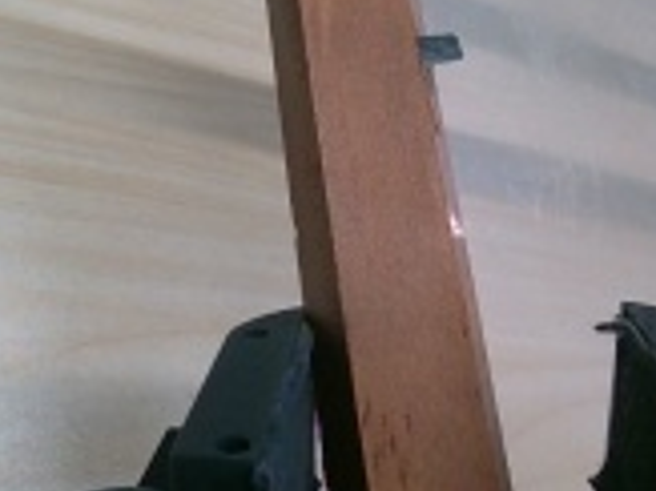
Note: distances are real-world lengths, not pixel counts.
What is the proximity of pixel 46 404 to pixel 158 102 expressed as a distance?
3.02 inches

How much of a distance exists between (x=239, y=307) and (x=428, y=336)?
2.64 inches

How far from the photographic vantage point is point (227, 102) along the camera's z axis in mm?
200

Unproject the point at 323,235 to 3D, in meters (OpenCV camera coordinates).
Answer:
(0.000, -0.001, 0.108)

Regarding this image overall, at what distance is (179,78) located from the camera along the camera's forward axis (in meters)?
0.197

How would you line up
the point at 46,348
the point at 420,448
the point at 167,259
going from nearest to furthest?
1. the point at 420,448
2. the point at 46,348
3. the point at 167,259

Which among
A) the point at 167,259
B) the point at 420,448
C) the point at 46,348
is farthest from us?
the point at 167,259

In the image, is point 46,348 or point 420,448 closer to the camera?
point 420,448

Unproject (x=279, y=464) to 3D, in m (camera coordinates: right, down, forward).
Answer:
(-0.005, 0.021, 0.082)

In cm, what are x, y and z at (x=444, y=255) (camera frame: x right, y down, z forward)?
(1.5, 0.1, 11.2)

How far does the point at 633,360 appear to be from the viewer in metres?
0.095

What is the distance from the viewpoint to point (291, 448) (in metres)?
0.088

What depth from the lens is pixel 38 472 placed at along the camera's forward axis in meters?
0.128

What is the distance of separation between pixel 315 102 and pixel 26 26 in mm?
93

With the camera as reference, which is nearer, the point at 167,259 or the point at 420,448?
the point at 420,448

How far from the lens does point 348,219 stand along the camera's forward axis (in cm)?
10.8

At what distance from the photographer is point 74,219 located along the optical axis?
0.526ft

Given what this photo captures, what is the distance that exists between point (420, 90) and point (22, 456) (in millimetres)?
79

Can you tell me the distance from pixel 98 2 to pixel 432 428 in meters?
0.140

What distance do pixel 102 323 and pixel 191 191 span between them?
0.039 meters

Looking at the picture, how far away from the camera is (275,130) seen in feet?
0.662

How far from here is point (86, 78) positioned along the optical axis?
18.4cm
